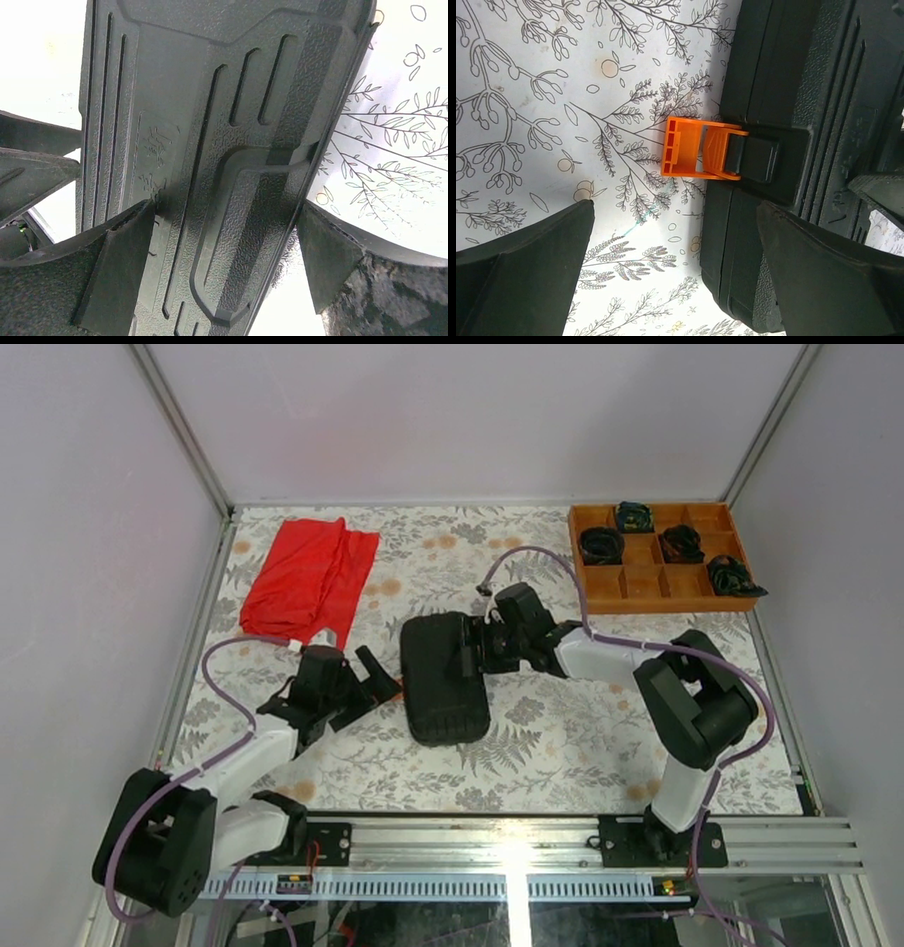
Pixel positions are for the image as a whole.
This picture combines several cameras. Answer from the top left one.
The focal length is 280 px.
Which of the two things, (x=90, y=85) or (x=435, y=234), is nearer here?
(x=435, y=234)

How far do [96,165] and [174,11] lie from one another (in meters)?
0.106

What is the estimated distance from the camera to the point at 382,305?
0.065 m

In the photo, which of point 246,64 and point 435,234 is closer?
point 246,64

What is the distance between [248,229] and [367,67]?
99mm

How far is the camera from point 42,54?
29.9 cm

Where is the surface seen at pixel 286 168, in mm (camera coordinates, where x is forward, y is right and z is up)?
(109, 24, 1)

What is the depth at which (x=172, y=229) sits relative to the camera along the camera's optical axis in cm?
14.3

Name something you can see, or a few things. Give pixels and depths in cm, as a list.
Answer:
- ribbed lid (211, 126): 11.7 cm

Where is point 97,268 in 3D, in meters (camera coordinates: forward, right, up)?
(0.082, -0.039, -0.029)

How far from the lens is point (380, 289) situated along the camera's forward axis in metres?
0.067

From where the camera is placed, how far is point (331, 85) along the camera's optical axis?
9.9 cm

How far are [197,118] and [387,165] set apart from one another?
99 millimetres

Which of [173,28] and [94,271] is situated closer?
[94,271]

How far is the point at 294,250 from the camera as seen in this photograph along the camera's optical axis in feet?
0.583

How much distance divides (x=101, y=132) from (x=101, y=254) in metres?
0.102

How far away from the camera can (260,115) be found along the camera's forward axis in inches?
4.11

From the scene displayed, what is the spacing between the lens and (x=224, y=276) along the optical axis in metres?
0.129
